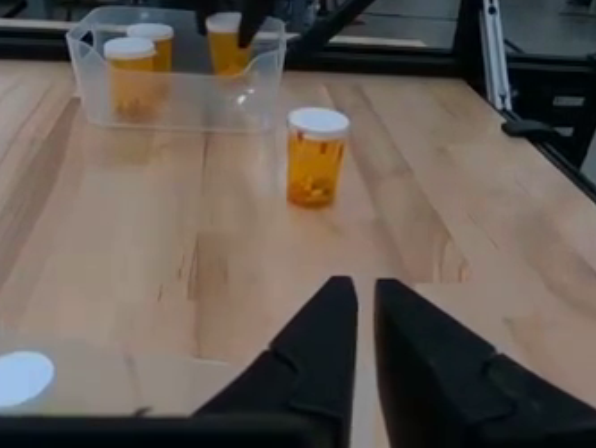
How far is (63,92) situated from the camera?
622mm

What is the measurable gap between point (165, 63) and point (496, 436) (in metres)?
0.558

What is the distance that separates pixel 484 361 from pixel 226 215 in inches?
14.83

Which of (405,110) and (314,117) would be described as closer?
(314,117)

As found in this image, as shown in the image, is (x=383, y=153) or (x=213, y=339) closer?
(x=213, y=339)

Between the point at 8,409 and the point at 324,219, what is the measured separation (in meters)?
0.279

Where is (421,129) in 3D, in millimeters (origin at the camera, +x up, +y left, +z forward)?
(100, -132, 610)

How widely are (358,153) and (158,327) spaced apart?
28.6 cm

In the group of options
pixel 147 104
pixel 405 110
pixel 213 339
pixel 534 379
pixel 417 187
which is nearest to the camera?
pixel 534 379

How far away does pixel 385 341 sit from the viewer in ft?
0.301

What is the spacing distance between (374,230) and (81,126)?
0.305m

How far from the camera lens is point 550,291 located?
38.8 cm

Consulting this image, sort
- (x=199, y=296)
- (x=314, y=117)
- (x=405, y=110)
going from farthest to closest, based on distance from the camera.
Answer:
1. (x=405, y=110)
2. (x=314, y=117)
3. (x=199, y=296)

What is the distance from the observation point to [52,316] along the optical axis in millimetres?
334

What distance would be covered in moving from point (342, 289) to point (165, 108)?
0.474 metres

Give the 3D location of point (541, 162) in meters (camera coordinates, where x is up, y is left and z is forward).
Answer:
(0.061, -0.242, 0.564)

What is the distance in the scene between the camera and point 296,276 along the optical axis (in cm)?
38.3

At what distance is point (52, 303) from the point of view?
13.50 inches

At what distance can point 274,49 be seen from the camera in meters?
0.582

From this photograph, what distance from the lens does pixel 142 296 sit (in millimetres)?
355

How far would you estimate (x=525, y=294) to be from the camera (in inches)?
15.04

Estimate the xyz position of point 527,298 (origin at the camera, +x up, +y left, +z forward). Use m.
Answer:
(-0.049, -0.152, 0.378)

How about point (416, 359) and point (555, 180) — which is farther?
point (555, 180)
